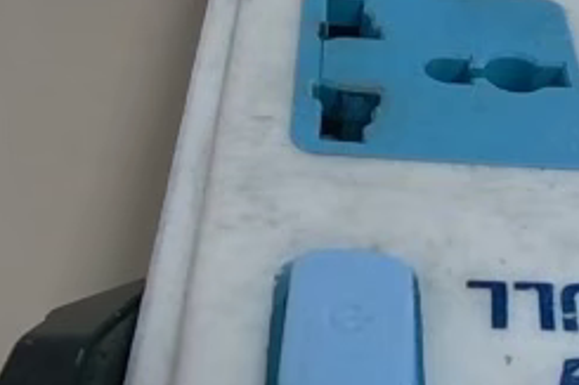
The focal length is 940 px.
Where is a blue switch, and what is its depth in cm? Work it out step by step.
Pixel: (346, 334)
Edges: (272, 353), (417, 353)
Span in pixels = 417 - 272 = 145 px
Actual span ~ 1.2 cm
Distance = focal length * actual span / span in pixels = 940 * 1.2 / 145 = 7.8 cm
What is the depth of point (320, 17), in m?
0.117
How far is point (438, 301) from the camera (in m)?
0.083
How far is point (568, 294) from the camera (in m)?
0.084
